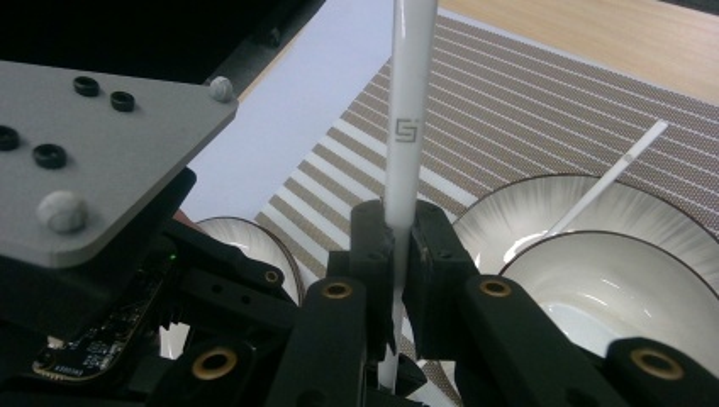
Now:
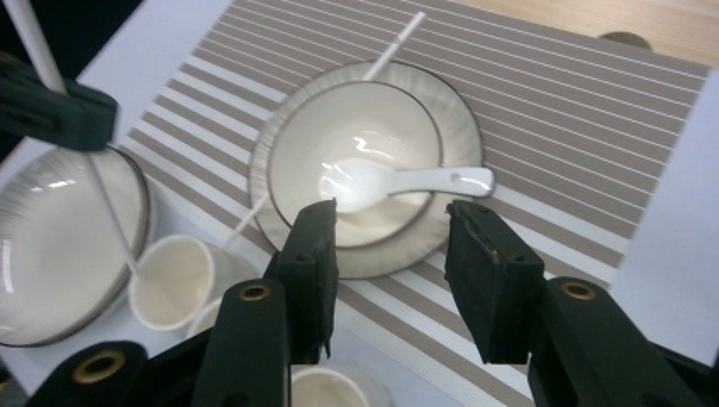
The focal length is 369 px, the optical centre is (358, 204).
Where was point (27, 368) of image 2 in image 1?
out of view
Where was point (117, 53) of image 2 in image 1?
[259, 105]
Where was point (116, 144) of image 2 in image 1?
[255, 214]
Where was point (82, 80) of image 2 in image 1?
[222, 130]
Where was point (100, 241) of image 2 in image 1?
hidden
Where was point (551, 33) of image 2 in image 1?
out of view
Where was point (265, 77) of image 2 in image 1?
[428, 158]
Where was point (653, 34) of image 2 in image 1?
out of view
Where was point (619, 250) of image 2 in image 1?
out of view
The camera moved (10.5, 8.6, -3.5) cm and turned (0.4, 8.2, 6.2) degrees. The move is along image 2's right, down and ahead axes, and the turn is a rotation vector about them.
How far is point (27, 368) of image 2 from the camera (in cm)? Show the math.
Match in image 1: out of view, so can't triangulate
Depth by eye ≈ 32.2 cm
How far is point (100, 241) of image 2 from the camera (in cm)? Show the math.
Match in image 1: hidden, so can't triangulate
Depth by eye ≈ 34.4 cm
